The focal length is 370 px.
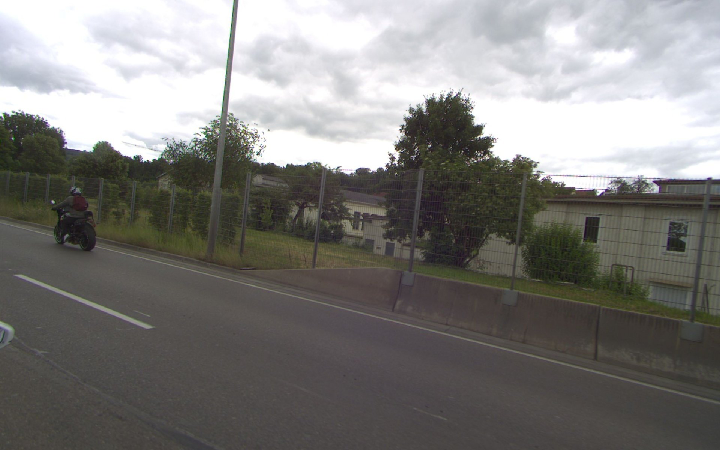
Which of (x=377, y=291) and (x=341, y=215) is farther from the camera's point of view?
(x=341, y=215)

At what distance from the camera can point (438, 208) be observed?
54.2 feet

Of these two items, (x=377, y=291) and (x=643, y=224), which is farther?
(x=643, y=224)

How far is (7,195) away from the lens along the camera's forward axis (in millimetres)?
20618

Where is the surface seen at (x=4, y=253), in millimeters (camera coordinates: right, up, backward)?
(-8298, -406, -8593)

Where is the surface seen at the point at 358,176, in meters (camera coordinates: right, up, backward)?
(-0.07, 1.30, -8.51)

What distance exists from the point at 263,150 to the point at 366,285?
42.6 m

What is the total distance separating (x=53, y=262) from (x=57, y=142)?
229 ft

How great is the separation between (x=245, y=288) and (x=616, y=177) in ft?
23.9

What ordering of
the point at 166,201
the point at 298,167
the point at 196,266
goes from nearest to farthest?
the point at 196,266 < the point at 166,201 < the point at 298,167

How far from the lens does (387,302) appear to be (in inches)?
301

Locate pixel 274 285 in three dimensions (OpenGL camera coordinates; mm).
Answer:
(-2082, -1167, -8846)

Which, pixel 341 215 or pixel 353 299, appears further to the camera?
pixel 341 215

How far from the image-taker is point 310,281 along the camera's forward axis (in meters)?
8.62

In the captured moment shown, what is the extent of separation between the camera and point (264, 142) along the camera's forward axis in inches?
1838

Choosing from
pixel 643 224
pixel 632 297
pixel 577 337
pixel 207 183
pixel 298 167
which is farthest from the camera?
pixel 207 183

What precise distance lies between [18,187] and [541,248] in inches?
1152

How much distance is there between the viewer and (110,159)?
60.6 meters

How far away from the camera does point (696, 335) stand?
17.8 ft

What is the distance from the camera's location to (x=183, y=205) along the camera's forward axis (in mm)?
15113

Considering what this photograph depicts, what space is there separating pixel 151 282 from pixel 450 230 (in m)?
11.2

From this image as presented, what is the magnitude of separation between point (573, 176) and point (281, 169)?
21434 mm

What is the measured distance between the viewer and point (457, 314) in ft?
22.9
